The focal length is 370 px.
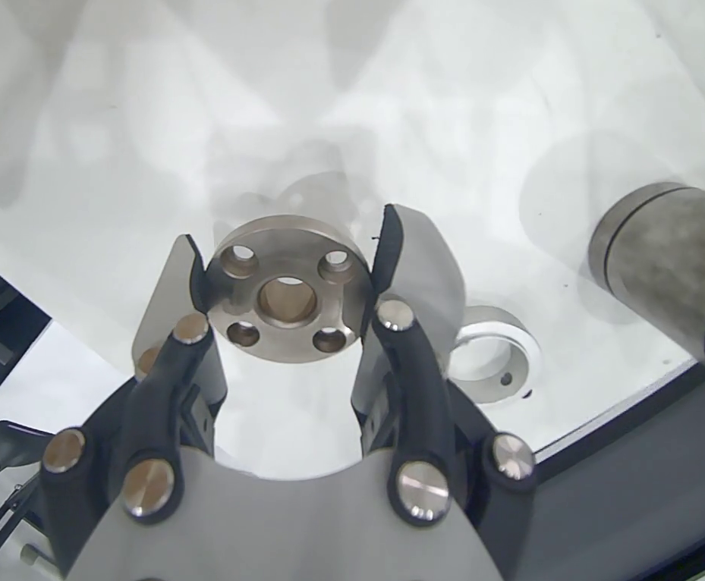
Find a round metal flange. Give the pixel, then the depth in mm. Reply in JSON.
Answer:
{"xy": [288, 299], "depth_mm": 115}

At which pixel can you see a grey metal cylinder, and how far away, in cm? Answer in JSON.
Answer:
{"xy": [683, 277], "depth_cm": 11.8}

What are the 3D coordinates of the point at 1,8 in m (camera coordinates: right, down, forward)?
(-0.142, -0.113, 0.107)

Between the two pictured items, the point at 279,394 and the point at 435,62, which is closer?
the point at 435,62

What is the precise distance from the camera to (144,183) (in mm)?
144

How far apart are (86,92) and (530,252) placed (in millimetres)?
198

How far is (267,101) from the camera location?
0.130 metres

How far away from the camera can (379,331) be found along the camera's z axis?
8.9 cm

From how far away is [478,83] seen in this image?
0.423 ft

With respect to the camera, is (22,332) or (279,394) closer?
(279,394)

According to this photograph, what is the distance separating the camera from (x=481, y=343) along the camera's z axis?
0.181 m

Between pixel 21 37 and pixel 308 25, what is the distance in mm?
120

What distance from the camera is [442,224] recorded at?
154 mm

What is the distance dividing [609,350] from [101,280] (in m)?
0.246

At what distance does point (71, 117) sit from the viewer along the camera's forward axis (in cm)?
12.9

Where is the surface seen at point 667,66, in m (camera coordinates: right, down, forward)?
(0.115, -0.080, 0.127)

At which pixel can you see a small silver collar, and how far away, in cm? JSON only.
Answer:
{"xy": [495, 362], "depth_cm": 18.6}

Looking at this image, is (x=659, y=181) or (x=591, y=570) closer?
(x=659, y=181)

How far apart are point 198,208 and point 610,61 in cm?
17.0

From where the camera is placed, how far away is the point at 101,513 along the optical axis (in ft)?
0.209
